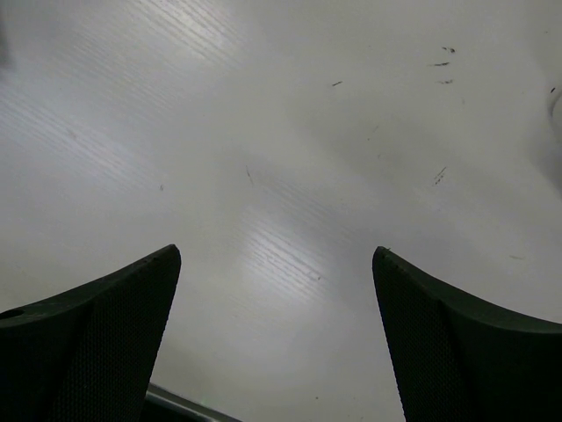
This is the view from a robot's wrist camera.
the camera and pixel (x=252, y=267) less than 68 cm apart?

Yes

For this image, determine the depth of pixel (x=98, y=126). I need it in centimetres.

That's 25.9 cm.

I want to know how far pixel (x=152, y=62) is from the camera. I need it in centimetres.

It's about 24.5 cm away.

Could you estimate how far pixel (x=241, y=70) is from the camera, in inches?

Maybe 9.9 in.

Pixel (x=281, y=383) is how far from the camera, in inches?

Looks like 14.4 in.

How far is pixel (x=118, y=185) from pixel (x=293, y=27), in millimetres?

Close to 182 mm.

